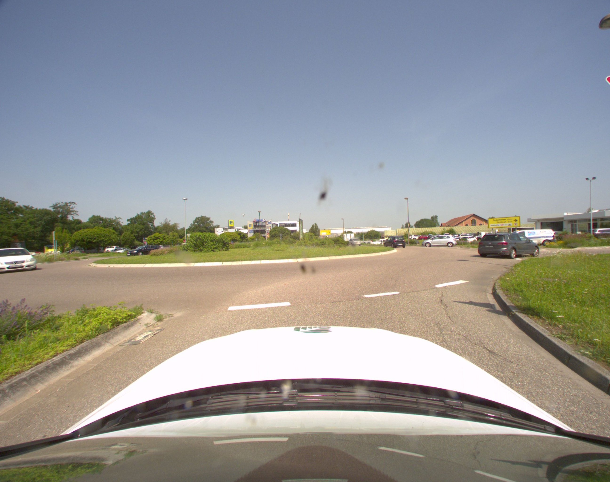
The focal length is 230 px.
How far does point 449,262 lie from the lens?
1166cm

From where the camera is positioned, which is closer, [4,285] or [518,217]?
[4,285]

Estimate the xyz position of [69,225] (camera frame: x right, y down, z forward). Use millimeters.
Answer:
(-74517, -4455, 70803)

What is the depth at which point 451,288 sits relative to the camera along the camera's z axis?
249 inches

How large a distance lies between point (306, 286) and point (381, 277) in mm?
2787

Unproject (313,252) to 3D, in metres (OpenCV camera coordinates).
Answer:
(0.30, 0.89, 16.06)

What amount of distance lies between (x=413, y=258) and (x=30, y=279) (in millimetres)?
19187

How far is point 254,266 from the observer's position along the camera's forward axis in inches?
437

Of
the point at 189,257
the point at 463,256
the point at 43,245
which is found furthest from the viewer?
the point at 43,245

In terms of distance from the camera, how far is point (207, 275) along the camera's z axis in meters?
9.10

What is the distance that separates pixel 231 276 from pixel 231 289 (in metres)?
2.08

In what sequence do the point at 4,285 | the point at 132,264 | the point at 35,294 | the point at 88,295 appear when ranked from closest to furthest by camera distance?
the point at 88,295, the point at 35,294, the point at 4,285, the point at 132,264

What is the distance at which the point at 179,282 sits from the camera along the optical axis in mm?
8064

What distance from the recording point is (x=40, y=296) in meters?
6.84

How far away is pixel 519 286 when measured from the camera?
18.1 feet

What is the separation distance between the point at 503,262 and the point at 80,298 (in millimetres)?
17083

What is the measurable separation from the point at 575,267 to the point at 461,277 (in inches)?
182

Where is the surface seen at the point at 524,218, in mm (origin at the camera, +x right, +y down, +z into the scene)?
(19235, -1898, 20425)

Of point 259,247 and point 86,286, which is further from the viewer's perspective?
point 259,247

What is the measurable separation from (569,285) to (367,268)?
5.75 m

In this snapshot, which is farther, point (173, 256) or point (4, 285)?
point (173, 256)

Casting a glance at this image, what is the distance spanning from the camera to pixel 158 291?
6.72 m

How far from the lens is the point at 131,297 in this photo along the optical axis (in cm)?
631
